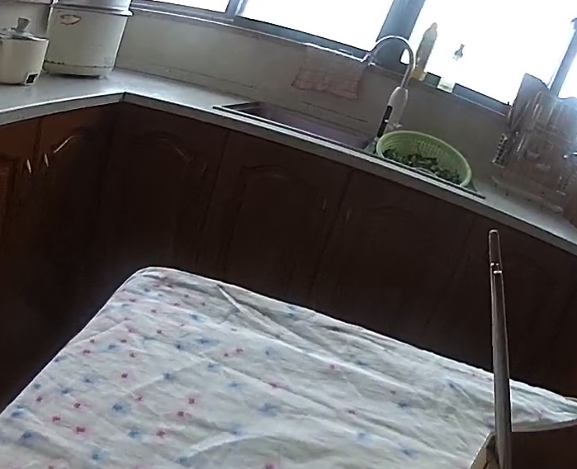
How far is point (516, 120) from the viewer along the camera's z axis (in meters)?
1.551

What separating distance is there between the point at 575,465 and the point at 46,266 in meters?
1.375

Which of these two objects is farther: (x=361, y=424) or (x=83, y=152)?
(x=83, y=152)

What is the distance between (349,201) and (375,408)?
0.959 m

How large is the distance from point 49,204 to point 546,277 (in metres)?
1.341

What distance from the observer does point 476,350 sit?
1366 mm

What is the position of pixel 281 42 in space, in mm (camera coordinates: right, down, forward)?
(-55, -720, 1826)

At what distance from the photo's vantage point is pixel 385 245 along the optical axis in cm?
135.5

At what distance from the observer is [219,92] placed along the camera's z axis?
1.810 meters

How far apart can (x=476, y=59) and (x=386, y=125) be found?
0.546 metres

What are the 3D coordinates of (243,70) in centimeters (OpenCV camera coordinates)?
(-18.9, -62.3, 187.4)

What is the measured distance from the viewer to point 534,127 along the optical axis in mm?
1540

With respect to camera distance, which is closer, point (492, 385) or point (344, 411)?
point (344, 411)

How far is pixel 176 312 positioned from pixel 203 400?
0.436 feet

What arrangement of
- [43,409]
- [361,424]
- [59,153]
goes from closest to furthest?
[43,409] → [361,424] → [59,153]

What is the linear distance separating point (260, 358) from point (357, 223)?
937 mm

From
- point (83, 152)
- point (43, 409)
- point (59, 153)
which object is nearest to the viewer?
point (43, 409)

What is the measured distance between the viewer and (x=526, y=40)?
5.850 ft

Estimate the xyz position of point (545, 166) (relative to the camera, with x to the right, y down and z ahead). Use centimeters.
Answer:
(83.5, -26.1, 155.2)

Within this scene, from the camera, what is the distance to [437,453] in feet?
1.256

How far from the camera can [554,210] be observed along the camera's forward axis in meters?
1.577

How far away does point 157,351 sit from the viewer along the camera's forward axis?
0.426 meters

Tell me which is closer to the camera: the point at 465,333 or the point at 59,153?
the point at 59,153
